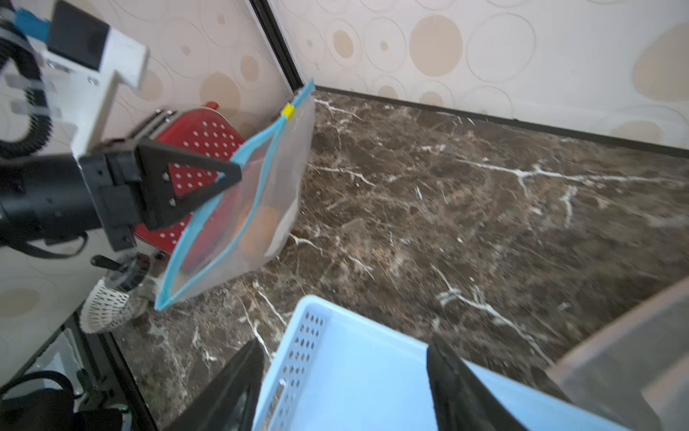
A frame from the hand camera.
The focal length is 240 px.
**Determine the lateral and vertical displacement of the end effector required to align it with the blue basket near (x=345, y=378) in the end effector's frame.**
right 1 mm; down 238 mm

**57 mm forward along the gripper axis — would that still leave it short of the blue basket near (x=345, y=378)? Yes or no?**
yes

